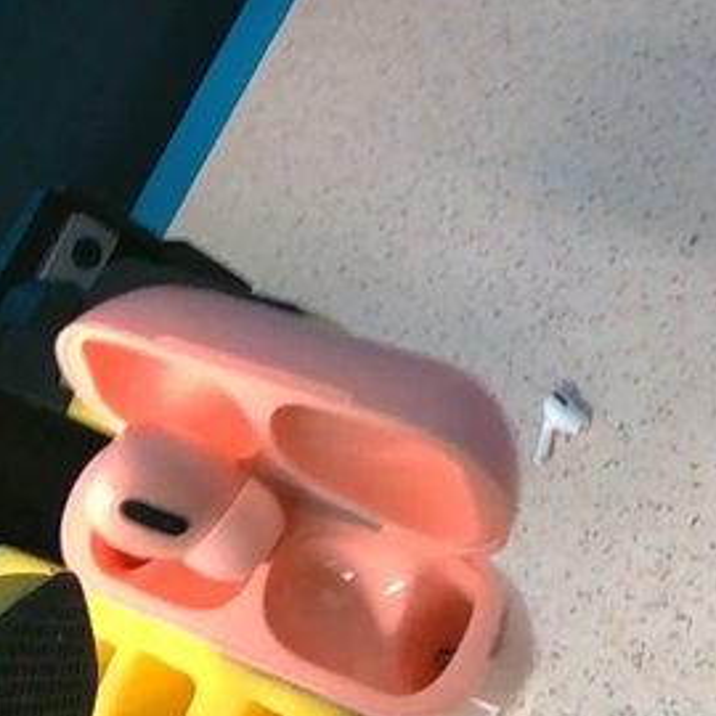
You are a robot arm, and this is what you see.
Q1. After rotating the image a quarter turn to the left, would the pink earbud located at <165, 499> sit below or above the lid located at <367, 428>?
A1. Below.

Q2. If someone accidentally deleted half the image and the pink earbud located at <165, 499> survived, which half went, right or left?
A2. Right.

